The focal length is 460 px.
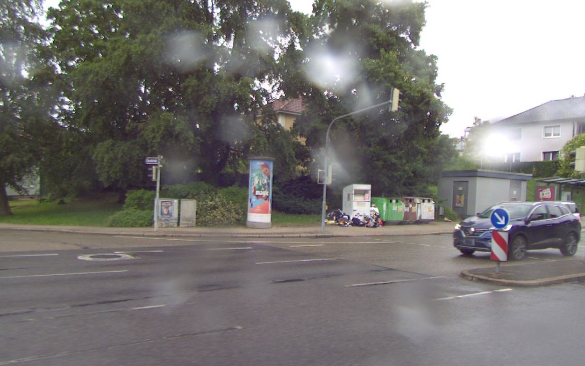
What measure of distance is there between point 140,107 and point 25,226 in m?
9.07

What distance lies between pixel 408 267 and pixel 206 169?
18504 mm

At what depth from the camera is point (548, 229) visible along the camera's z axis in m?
9.35

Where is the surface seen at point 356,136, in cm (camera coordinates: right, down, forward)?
(477, -333, 3530)

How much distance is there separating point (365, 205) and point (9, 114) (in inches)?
848

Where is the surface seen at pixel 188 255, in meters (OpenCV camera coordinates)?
(-2.81, 1.88, 12.19)

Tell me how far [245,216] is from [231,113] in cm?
528

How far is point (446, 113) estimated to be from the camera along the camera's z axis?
3036cm

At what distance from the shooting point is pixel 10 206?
34297 millimetres

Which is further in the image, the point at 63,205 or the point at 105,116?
the point at 63,205

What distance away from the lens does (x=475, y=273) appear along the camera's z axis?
9.71 meters

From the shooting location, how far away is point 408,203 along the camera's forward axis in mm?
27324

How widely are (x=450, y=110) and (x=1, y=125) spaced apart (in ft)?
91.9

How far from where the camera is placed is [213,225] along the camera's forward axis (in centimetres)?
2221

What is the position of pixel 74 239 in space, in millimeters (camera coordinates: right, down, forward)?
(-7469, 1855, 15318)

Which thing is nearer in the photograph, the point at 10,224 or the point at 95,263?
the point at 95,263

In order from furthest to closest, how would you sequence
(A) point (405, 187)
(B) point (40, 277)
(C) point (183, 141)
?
(A) point (405, 187), (C) point (183, 141), (B) point (40, 277)

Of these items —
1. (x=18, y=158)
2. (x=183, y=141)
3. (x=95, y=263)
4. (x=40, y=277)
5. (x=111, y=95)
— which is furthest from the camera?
(x=18, y=158)

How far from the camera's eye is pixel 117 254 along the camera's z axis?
11536 mm

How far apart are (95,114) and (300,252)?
16.9 metres

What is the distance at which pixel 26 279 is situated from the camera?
26.6ft

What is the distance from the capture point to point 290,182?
33750 mm

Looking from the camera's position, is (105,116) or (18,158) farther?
(18,158)
